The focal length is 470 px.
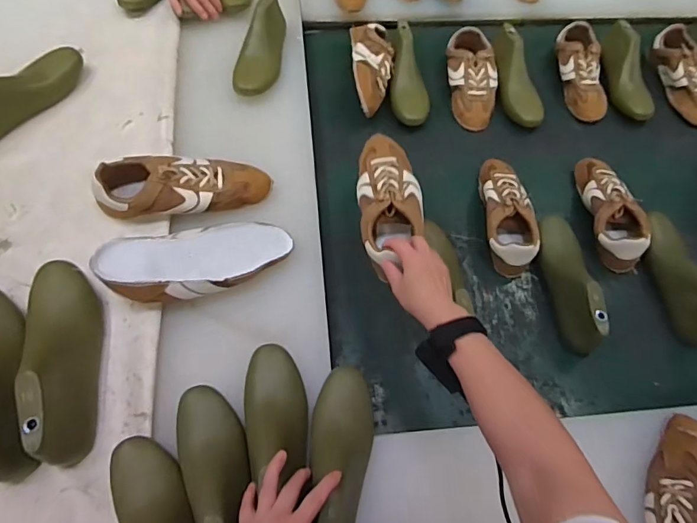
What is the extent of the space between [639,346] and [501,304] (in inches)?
8.78

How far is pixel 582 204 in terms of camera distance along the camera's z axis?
843 mm

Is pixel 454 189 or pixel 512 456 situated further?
pixel 454 189

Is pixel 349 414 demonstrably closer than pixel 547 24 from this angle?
Yes

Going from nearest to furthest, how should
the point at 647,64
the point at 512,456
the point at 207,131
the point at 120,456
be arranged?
the point at 512,456 < the point at 120,456 < the point at 207,131 < the point at 647,64

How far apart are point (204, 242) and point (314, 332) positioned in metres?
0.20

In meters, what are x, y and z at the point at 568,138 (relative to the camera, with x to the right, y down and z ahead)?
(0.431, -0.241, 0.913)

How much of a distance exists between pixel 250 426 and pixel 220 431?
0.04 meters

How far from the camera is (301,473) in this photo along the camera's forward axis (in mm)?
536

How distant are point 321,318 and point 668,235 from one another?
0.61m

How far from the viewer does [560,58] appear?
96.9 centimetres

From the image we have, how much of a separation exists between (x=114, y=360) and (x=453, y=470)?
0.47 m

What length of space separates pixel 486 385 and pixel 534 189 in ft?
1.74

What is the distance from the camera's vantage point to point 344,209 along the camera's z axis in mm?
823

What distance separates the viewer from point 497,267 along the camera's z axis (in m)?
0.79

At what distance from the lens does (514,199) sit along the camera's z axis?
0.77 meters

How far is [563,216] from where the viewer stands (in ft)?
2.77

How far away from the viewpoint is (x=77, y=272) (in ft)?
2.19

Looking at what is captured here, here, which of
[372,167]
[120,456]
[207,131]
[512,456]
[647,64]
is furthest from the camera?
[647,64]

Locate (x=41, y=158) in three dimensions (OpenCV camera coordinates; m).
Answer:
(-0.516, -0.173, 0.784)

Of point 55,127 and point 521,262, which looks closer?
point 521,262

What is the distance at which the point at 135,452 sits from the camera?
561 millimetres

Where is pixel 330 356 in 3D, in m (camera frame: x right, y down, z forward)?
(-0.025, 0.135, 0.662)
